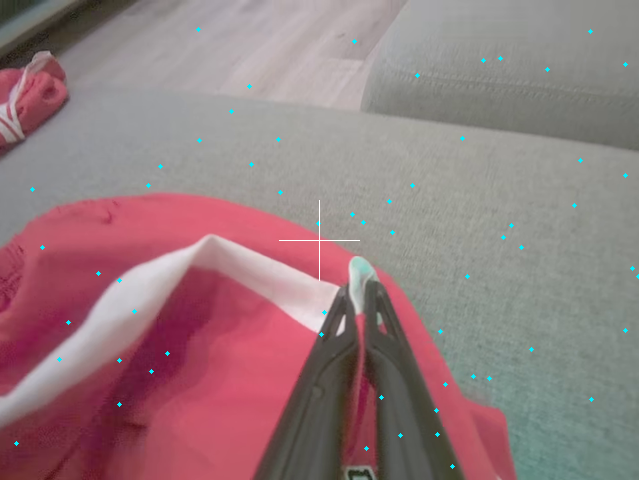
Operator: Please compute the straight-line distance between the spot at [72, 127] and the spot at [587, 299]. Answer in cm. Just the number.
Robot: 44.6
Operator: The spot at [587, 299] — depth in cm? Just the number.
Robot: 13.1
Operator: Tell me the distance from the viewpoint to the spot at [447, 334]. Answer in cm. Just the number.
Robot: 13.4
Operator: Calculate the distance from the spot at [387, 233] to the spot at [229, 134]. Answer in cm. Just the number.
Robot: 17.1
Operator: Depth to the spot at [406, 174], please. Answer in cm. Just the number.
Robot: 20.8
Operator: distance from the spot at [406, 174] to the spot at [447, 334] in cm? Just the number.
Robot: 11.0
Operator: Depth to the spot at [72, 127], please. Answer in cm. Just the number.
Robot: 35.4
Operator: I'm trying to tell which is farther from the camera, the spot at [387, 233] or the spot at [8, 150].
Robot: spot at [8, 150]
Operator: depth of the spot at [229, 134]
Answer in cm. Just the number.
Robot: 28.1
